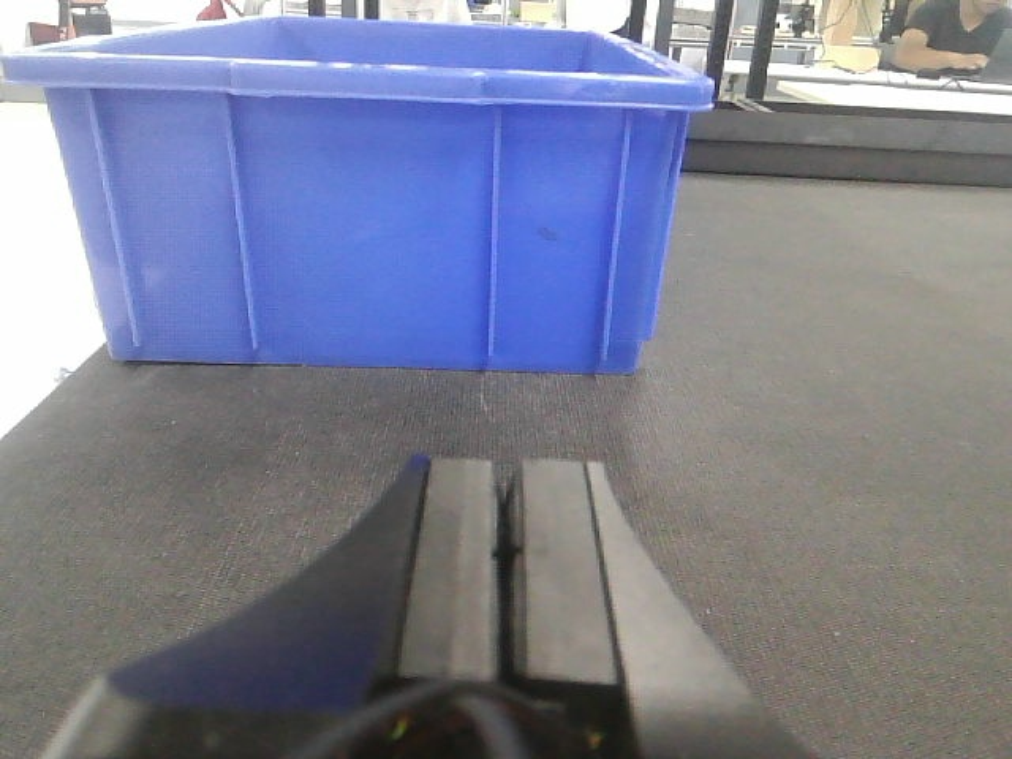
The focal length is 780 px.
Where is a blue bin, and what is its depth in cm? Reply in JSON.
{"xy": [366, 222], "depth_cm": 42.1}
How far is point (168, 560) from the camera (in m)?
0.308
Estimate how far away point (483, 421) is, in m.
0.413
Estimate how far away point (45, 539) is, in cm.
31.8
